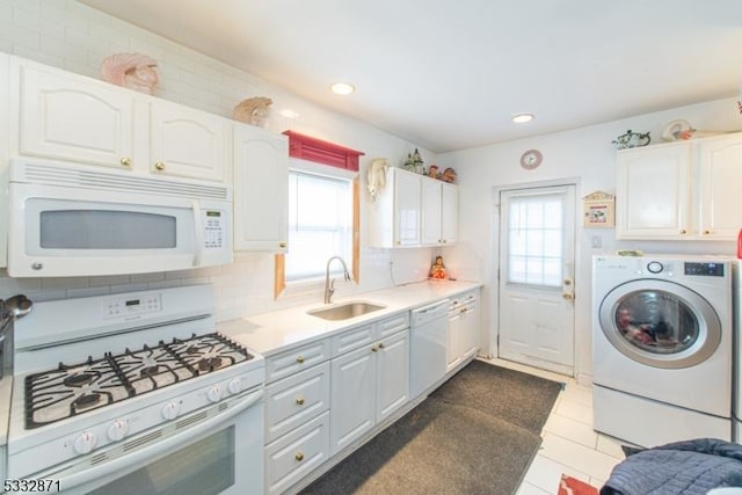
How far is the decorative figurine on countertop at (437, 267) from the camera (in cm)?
401.2
